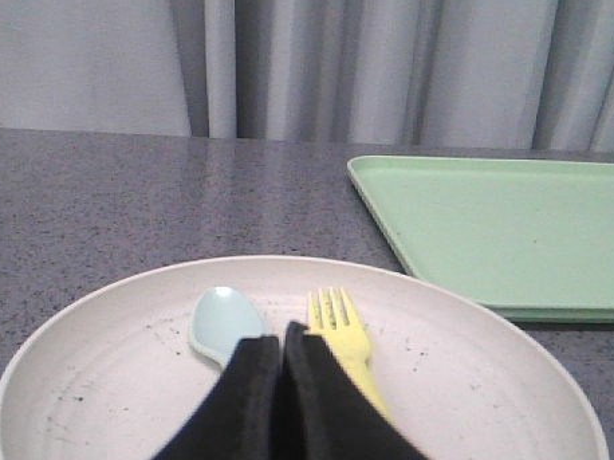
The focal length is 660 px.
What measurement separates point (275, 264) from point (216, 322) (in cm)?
5.0

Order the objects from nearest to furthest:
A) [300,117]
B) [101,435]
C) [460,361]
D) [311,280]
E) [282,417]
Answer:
[282,417]
[101,435]
[460,361]
[311,280]
[300,117]

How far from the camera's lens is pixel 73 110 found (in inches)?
24.31

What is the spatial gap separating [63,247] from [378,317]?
19.1 centimetres

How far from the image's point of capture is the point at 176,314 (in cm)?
30.0

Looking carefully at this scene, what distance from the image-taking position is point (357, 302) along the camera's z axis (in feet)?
1.05

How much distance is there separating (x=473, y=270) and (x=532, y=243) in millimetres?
65

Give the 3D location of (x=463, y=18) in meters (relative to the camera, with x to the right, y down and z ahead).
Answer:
(0.152, -0.206, 0.649)

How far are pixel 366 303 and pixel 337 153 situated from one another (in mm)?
320

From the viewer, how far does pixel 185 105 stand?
634mm

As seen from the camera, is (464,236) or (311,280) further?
(464,236)

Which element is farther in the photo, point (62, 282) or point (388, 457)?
point (62, 282)

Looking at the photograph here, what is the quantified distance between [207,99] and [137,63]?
0.243ft

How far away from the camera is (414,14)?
0.64m

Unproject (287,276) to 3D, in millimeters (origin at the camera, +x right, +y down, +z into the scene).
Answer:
(-10, 23, 326)

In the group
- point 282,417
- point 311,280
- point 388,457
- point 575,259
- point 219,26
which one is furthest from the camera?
point 219,26

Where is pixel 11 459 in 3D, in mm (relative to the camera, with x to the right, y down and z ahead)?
(-86, 67, 190)

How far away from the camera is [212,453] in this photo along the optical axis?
0.08 metres

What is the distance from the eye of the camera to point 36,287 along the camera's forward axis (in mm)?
332

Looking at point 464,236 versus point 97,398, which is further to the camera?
point 464,236

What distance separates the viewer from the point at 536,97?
0.68 m

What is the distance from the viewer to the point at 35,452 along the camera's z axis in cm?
20.9

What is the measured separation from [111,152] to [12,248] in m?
0.21
